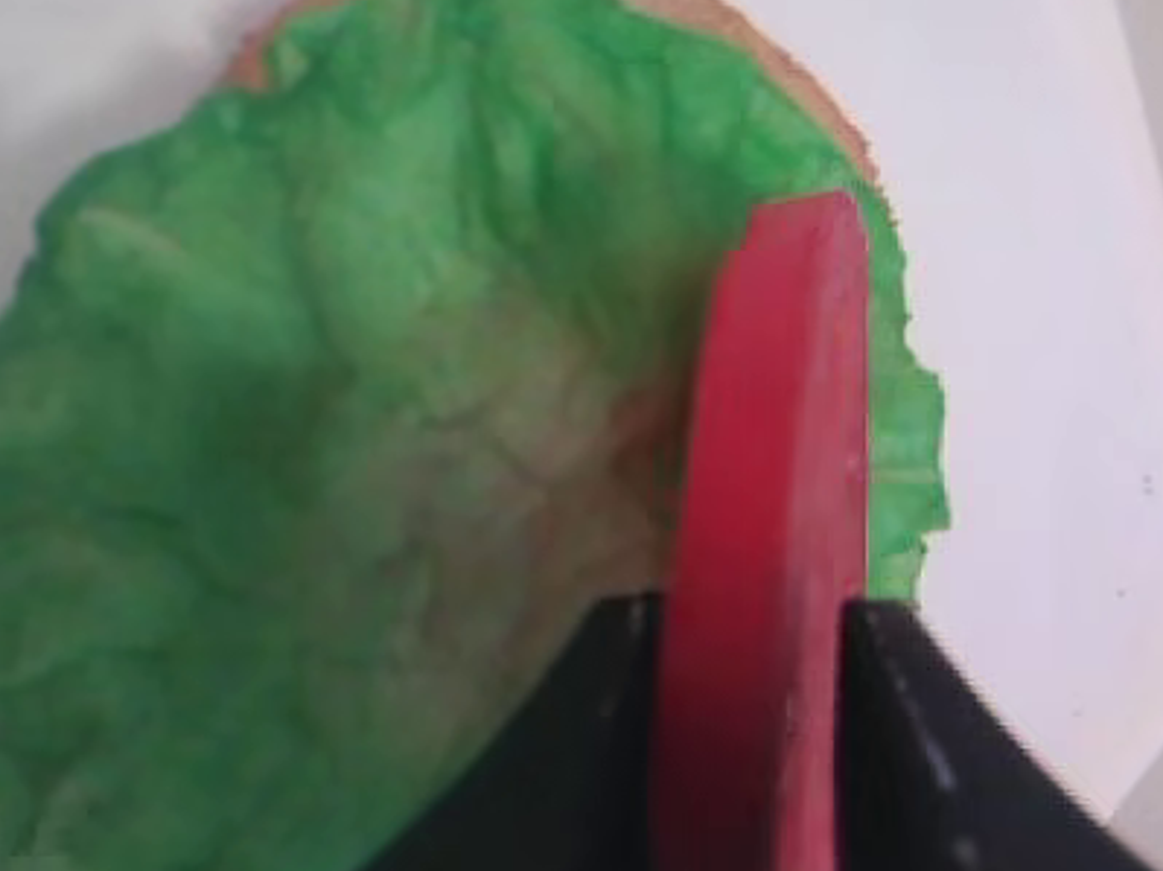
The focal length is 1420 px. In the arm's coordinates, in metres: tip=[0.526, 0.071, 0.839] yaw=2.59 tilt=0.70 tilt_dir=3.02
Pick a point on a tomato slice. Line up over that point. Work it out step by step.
Tomato slice: at (765, 624)
Spot straight below the gripper: (532, 561)
Error right in the picture: about -0.014 m (as if seen from straight overhead; perspective puts the point's pixel right of the landing spot)
Error up in the picture: about 0.010 m (as if seen from straight overhead; perspective puts the point's pixel below the landing spot)
Picture right, in the arm's axes = (cos(yaw), sin(yaw)) = (cos(2.59), sin(2.59)) = (-0.852, 0.524)
Picture up, in the arm's axes = (-sin(yaw), cos(yaw)) = (-0.524, -0.852)
Move = error right * picture right + error up * picture up = -0.014 * (-0.852, 0.524) + 0.010 * (-0.524, -0.852) = (0.007, -0.016) m
New position = tip + move = (0.526, 0.071) + (0.007, -0.016) = (0.533, 0.055) m
Distance to move = sqrt(0.007^2 + (-0.016)^2) = 0.017 m
Lined up before moving (within 0.02 m)? 0.017 < 0.02, so yes
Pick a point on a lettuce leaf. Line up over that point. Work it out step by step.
Lettuce leaf: at (362, 563)
Spot straight below the gripper: (532, 561)
Error right in the picture: about -0.019 m
Error up in the picture: about 0.002 m
Picture right, in the arm's axes = (cos(yaw), sin(yaw)) = (cos(2.59), sin(2.59)) = (-0.852, 0.524)
Picture up, in the arm's axes = (-sin(yaw), cos(yaw)) = (-0.524, -0.852)
Move = error right * picture right + error up * picture up = -0.019 * (-0.852, 0.524) + 0.002 * (-0.524, -0.852) = (0.015, -0.012) m
New position = tip + move = (0.526, 0.071) + (0.015, -0.012) = (0.541, 0.059) m
Distance to move = sqrt(0.015^2 + (-0.012)^2) = 0.019 m
Lined up before moving (within 0.02 m)? 0.019 < 0.02, so yes
